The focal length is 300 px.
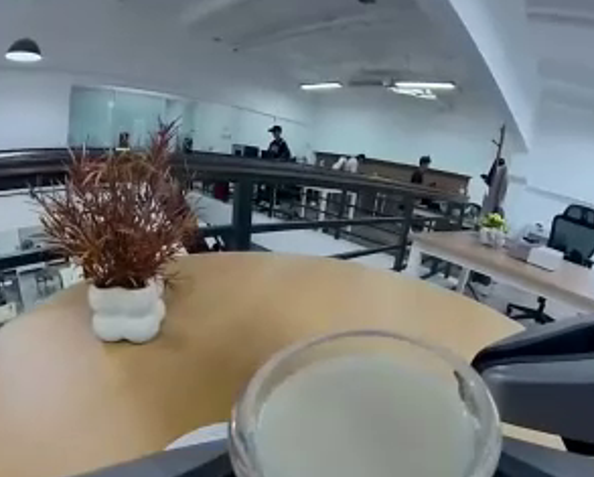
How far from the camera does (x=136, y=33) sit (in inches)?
202.23

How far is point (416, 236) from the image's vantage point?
1.486m

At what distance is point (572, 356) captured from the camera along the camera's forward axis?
0.293 feet

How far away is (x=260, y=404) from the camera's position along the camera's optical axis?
0.080 metres

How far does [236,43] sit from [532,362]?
7637mm

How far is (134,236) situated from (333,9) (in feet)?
17.727

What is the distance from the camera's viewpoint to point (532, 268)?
1.167 m

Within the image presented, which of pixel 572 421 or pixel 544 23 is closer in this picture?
pixel 572 421

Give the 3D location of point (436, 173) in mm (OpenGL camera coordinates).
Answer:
(2743, 1373, -5717)

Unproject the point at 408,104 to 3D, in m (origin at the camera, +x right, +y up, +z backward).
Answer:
(2.202, 2.850, -5.932)

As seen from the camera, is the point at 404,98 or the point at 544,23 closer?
the point at 544,23

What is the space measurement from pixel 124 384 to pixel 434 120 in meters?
6.638

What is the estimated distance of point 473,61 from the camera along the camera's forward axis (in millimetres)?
2251

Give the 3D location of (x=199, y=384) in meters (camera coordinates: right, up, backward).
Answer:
(-0.120, -0.168, -0.338)

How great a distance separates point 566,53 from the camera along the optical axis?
3247mm

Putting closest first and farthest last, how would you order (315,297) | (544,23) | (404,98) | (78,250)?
(78,250) → (315,297) → (544,23) → (404,98)

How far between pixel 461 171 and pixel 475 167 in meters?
0.292

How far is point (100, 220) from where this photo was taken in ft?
1.051

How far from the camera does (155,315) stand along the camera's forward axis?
41.6 cm

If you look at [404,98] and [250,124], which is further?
[250,124]

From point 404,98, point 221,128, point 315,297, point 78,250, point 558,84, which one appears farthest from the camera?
point 221,128

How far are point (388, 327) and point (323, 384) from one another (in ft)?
1.575

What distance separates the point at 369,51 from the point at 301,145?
250.5 cm
